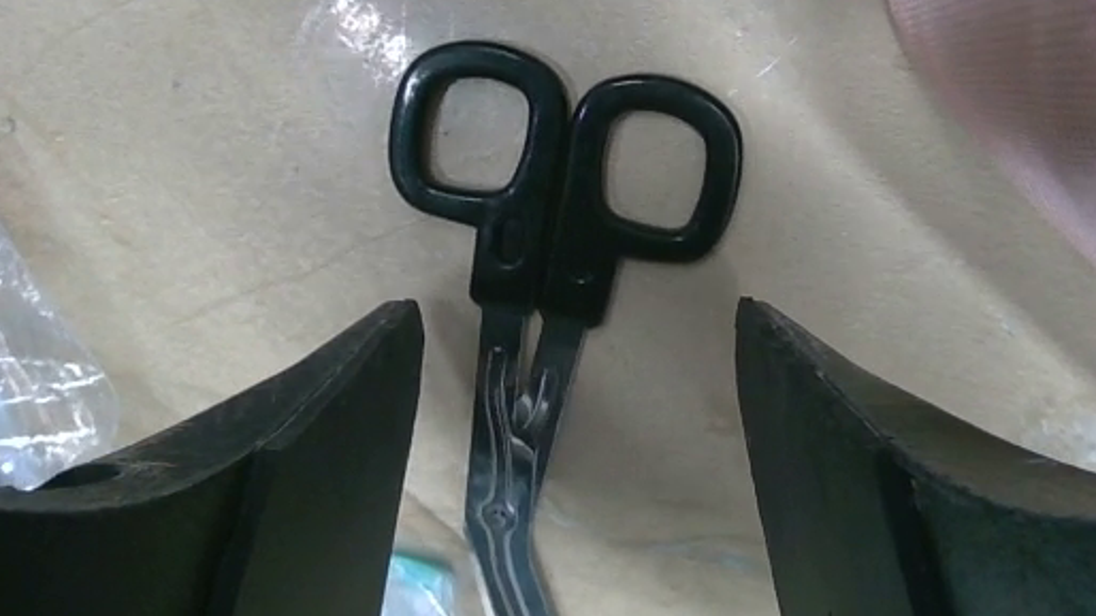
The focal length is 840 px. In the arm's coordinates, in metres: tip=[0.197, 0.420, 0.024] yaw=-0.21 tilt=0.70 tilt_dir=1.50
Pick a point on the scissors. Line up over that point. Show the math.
Scissors: pixel (551, 248)
Spot straight below the gripper: (581, 308)
Error right in the picture: about -0.005 m
Error up in the picture: about 0.011 m
Picture right, in the arm's axes = (cos(yaw), sin(yaw)) = (cos(-0.21), sin(-0.21)) = (0.978, -0.208)
Picture up, in the arm's axes = (-sin(yaw), cos(yaw)) = (0.208, 0.978)
Move = error right * picture right + error up * picture up = -0.005 * (0.978, -0.208) + 0.011 * (0.208, 0.978) = (-0.003, 0.012) m
New position = tip + move = (0.197, 0.420) + (-0.003, 0.012) = (0.194, 0.432) m
Distance to move = sqrt((-0.003)^2 + 0.012^2) = 0.012 m
Lined up already (within 0.02 m)? 0.012 < 0.02, so yes
